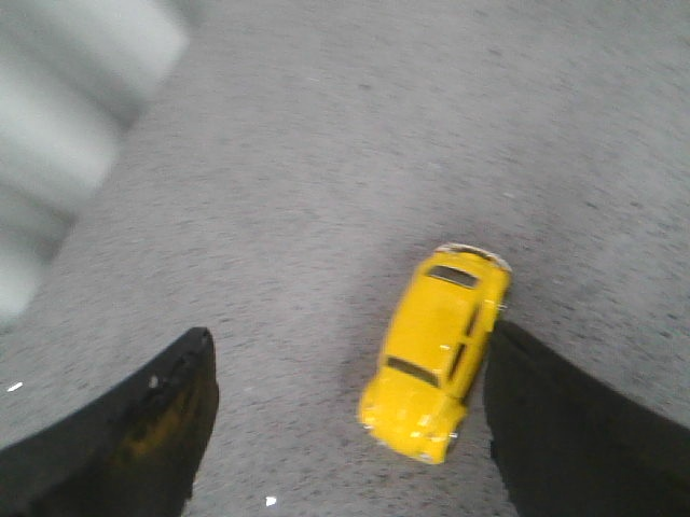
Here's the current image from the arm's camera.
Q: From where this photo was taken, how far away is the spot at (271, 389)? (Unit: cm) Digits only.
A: 30.5
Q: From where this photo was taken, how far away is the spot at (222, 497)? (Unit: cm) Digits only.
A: 29.0
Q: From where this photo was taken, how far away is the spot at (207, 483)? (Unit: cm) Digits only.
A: 29.7
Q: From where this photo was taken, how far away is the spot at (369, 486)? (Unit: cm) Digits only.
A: 26.4
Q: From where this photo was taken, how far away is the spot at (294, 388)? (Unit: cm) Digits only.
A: 30.0
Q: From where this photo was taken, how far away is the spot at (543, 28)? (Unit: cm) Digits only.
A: 32.8
